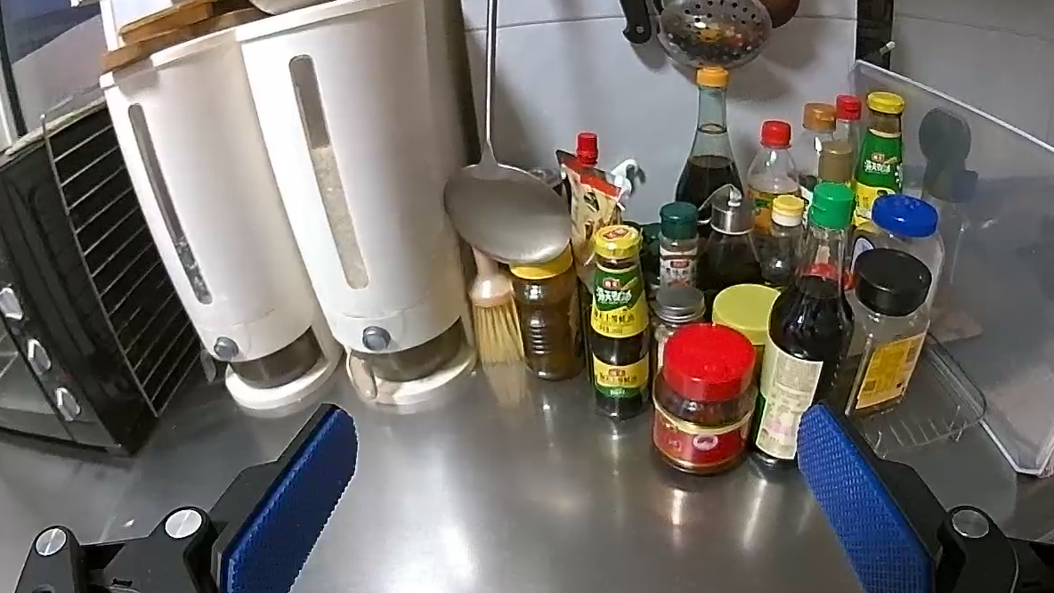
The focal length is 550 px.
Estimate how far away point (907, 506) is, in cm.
7.1
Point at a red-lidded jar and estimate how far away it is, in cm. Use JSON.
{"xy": [704, 393], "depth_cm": 38.7}
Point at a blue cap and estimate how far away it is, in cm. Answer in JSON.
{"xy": [907, 216], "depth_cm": 41.6}
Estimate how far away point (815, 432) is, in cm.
10.3
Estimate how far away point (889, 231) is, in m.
0.42
